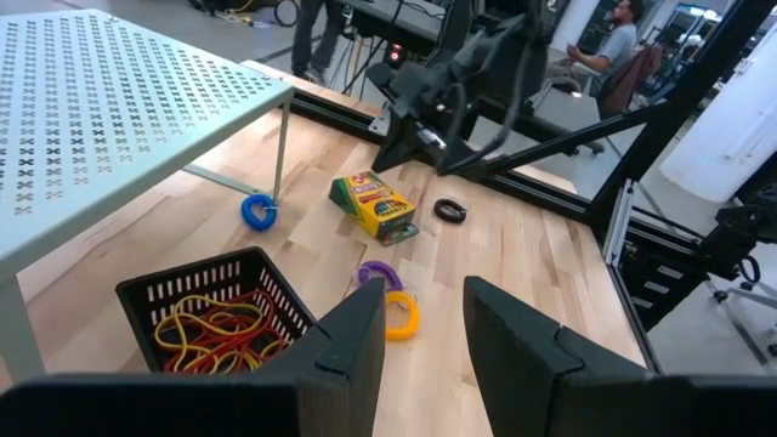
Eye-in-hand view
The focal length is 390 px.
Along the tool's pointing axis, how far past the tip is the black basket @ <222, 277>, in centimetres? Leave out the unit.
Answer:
20.6
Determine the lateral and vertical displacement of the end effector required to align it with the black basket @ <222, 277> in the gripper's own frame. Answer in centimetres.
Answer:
left 15.8, down 10.5
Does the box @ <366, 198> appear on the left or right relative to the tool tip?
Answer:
left
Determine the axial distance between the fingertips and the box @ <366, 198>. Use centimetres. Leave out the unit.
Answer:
39.0
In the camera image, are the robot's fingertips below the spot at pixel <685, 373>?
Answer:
no
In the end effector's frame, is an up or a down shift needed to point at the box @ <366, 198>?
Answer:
down
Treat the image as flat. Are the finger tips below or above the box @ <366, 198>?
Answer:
below
